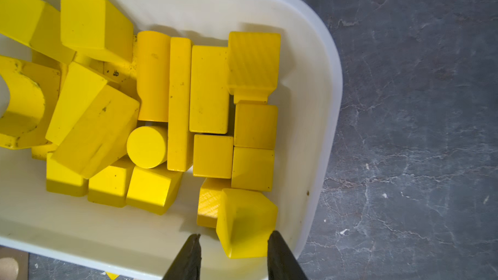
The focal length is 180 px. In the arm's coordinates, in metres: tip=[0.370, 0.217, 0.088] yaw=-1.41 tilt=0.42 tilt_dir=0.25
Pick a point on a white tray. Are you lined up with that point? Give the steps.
White tray: at (334, 99)
Where the gripper would land: (234, 232)
Offset right in the picture ≈ 0.053 m
Offset up in the picture ≈ 0.072 m
Picture right, in the arm's axes = (cos(yaw), sin(yaw)) = (cos(-1.41), sin(-1.41)) = (0.160, -0.987)
Picture up, in the arm's axes = (-sin(yaw), cos(yaw)) = (0.987, 0.160)
Move = offset right × picture right + offset up × picture up = 0.053 × (0.160, -0.987) + 0.072 × (0.987, 0.160) = (0.080, -0.041) m
Goal = tip + move = (0.370, 0.217) + (0.080, -0.041) = (0.450, 0.176) m
Distance to move = √(0.080² + (-0.041)²) = 0.090 m
Lined up (within 0.02 m)? 0.090 ≥ 0.02, so no
